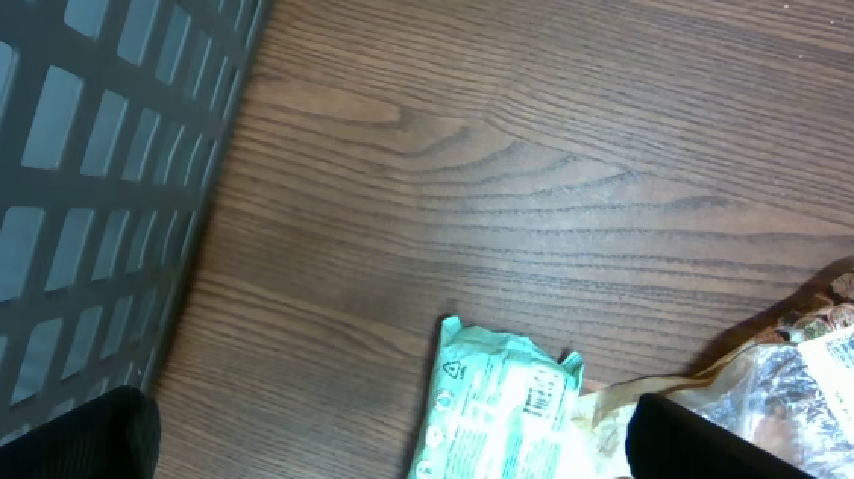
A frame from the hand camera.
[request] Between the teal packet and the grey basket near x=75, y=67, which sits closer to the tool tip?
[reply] The jaws are nearer to one of the teal packet and the grey basket, namely the grey basket.
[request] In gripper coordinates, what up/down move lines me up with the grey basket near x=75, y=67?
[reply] In the end effector's frame, the vertical correction needed to align with the grey basket near x=75, y=67 is 2.2 inches up.
